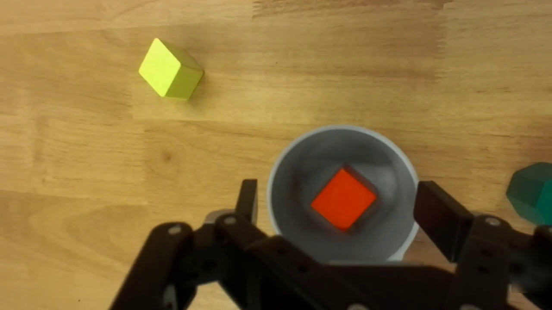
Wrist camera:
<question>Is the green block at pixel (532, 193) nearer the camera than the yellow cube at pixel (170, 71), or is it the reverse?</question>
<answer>The green block is closer to the camera.</answer>
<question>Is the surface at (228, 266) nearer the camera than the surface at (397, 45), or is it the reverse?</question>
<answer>The surface at (228, 266) is closer to the camera.</answer>
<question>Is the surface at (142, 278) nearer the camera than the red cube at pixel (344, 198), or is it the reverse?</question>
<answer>The surface at (142, 278) is closer to the camera.</answer>
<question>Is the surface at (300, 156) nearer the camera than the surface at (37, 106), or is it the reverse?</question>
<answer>The surface at (300, 156) is closer to the camera.</answer>
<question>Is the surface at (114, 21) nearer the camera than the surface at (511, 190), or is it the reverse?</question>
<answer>The surface at (511, 190) is closer to the camera.</answer>
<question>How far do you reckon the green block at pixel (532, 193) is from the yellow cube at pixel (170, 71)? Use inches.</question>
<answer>I get 9.4 inches.</answer>
